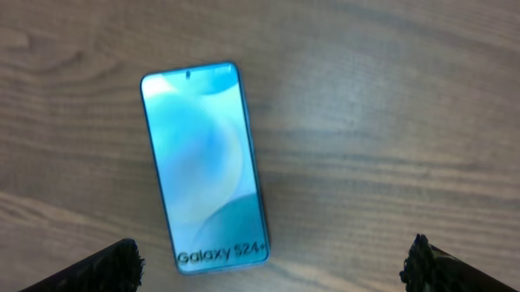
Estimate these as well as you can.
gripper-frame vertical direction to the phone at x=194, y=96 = Up.
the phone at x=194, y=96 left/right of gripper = Left.
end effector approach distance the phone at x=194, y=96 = 13cm.
